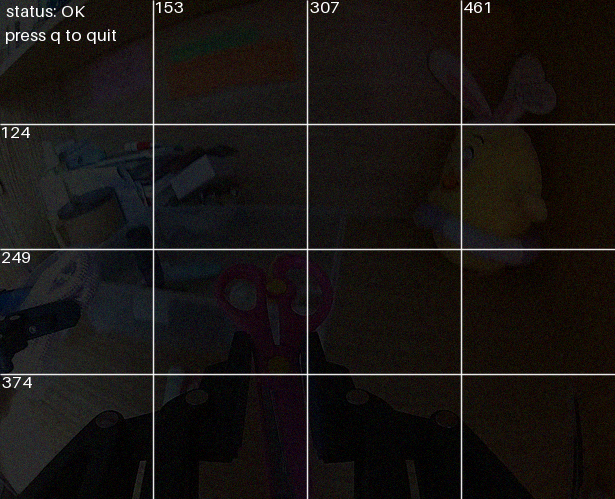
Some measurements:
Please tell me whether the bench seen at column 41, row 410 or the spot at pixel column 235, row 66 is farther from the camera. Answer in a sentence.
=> The spot at pixel column 235, row 66 is deeper.
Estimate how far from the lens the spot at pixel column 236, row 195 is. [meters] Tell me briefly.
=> 0.408 m.
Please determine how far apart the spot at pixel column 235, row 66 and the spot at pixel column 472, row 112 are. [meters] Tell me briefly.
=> ~0.332 m
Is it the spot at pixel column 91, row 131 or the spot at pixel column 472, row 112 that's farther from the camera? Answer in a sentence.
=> The spot at pixel column 91, row 131 is the farther one.
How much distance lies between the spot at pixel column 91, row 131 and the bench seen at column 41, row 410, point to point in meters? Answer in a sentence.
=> It's about 0.511 m.
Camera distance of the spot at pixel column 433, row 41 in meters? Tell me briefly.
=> 0.293 m.
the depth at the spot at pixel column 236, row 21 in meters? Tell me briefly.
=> 0.316 m, roughly.
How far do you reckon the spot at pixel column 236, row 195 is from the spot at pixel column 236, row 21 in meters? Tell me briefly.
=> About 0.267 m.
